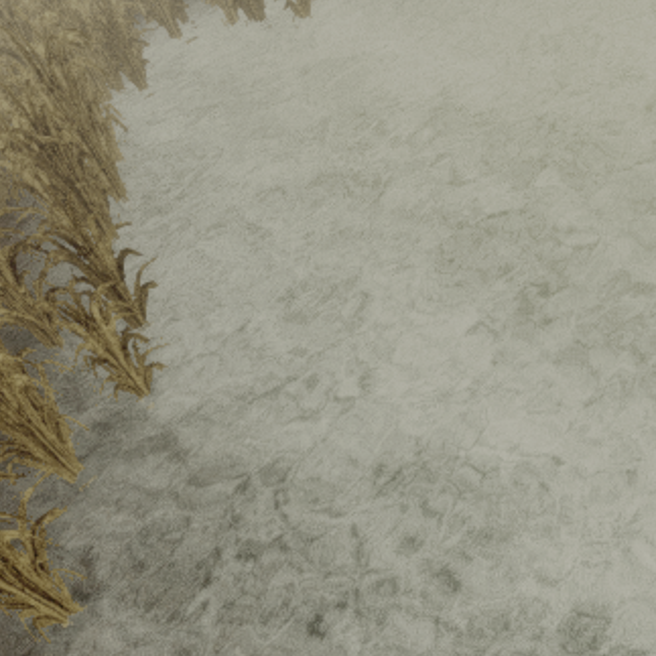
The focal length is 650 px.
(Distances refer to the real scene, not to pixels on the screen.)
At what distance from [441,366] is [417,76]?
5.46 metres

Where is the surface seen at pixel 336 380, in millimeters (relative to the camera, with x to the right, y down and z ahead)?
(93, 470, 5610)

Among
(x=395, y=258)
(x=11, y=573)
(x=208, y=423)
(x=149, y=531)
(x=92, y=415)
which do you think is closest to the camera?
(x=11, y=573)

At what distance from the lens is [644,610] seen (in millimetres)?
3447

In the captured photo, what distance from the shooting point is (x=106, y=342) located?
556 centimetres

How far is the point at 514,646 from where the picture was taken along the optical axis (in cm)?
354

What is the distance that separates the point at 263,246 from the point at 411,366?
2.57 m

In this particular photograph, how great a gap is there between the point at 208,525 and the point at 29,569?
1.15m

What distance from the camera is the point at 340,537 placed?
4476mm

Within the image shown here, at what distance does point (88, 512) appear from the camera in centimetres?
532

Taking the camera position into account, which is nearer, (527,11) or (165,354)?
(165,354)

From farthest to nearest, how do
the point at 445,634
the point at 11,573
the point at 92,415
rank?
the point at 92,415 → the point at 11,573 → the point at 445,634

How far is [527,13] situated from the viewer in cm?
986

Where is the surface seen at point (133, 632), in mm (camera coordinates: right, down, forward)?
(-1284, 2057, 4436)

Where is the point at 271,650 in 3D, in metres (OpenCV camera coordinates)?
(-0.36, 2.06, 4.03)

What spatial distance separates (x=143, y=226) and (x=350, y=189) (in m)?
2.42

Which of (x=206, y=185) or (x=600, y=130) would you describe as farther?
(x=206, y=185)

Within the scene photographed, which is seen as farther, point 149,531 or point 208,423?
point 208,423

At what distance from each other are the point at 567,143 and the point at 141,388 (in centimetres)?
520

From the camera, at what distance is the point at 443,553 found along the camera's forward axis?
4.14m

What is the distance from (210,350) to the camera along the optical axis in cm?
634

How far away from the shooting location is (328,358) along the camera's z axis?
230 inches

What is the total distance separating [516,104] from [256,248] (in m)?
3.73
